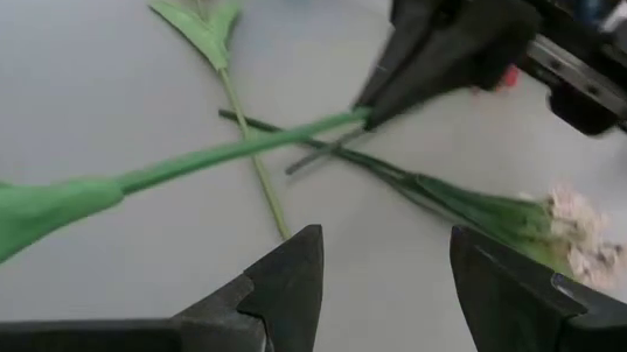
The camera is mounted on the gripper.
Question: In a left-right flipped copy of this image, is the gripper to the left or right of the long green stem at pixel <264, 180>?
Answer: Left

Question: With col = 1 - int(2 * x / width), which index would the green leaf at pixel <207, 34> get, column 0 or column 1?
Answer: Column 1

